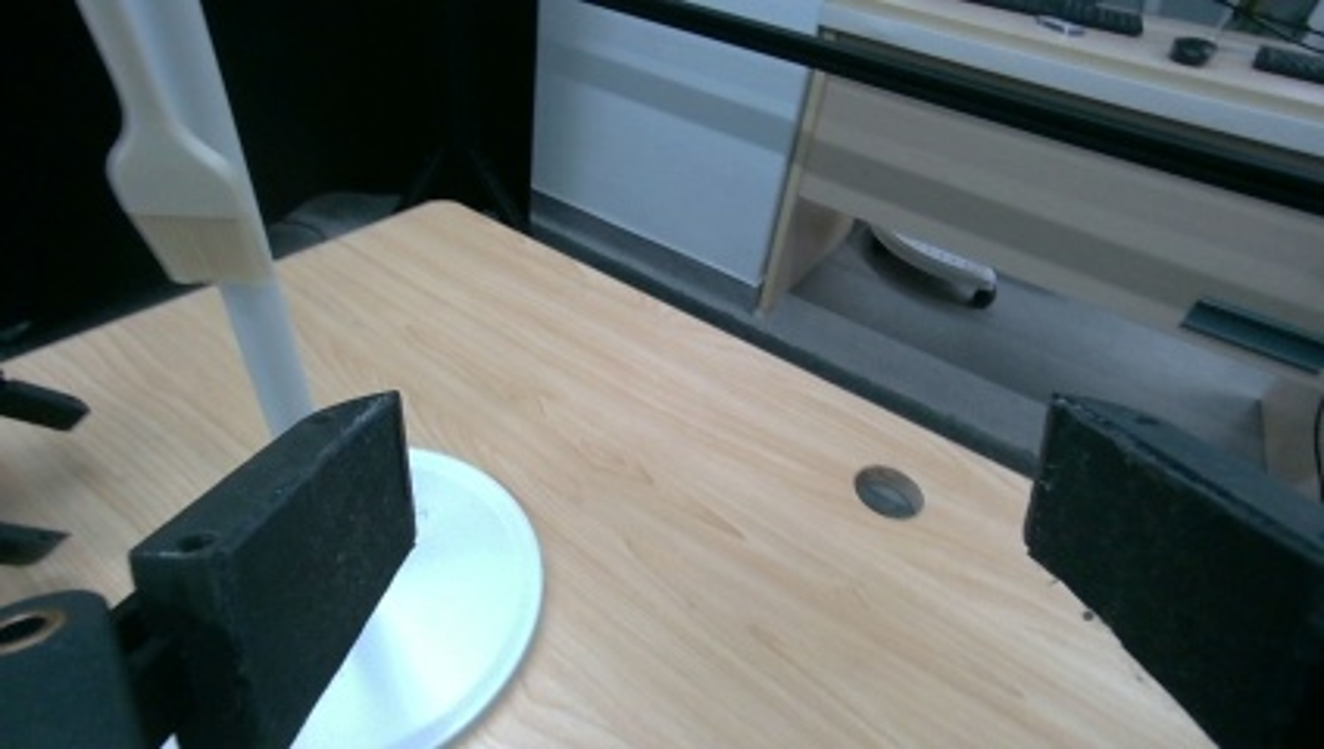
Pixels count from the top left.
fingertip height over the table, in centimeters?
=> 27.0 cm
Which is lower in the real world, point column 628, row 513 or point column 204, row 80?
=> point column 628, row 513
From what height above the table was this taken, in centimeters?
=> 34.4 cm
